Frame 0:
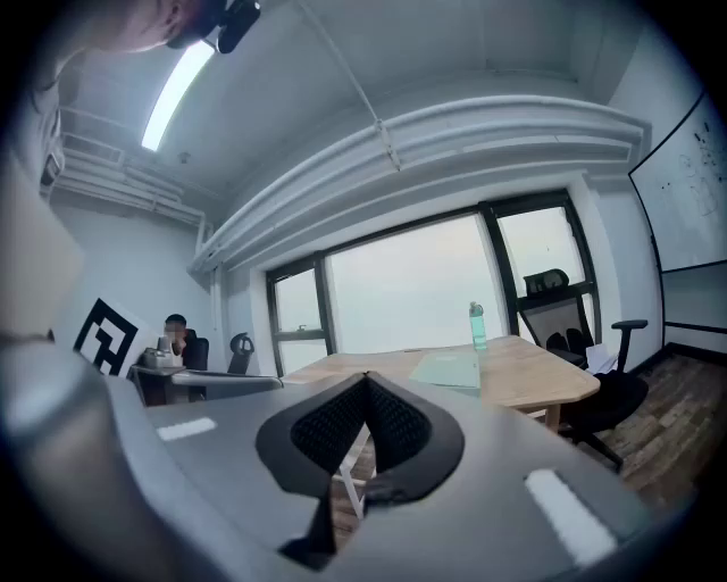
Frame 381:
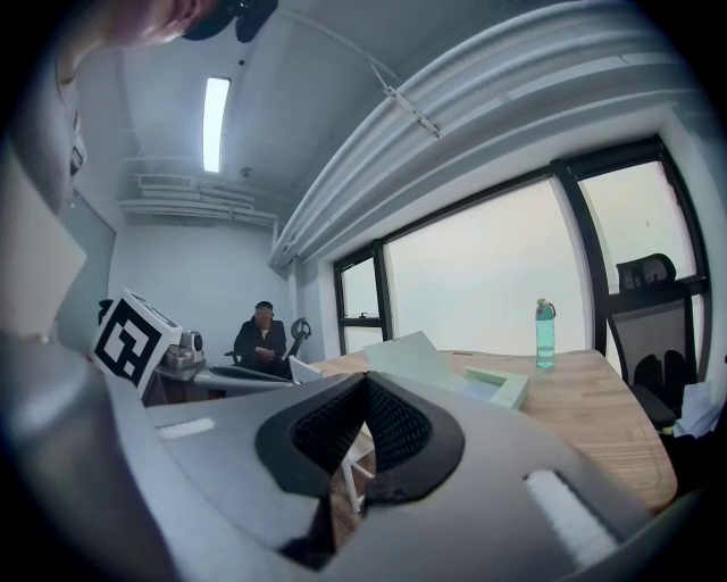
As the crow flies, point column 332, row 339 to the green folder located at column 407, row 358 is 1.81 meters.
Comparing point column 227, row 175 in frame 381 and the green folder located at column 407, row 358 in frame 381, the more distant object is point column 227, row 175 in frame 381.
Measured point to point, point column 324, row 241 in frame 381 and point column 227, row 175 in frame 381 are 1.96 meters apart.
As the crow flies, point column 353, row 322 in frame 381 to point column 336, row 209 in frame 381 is 1.36 meters.
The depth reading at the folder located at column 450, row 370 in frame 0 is 0.55 meters.
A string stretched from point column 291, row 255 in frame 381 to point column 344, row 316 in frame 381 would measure 1.26 meters.
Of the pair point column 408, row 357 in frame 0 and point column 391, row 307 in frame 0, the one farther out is point column 391, row 307 in frame 0.
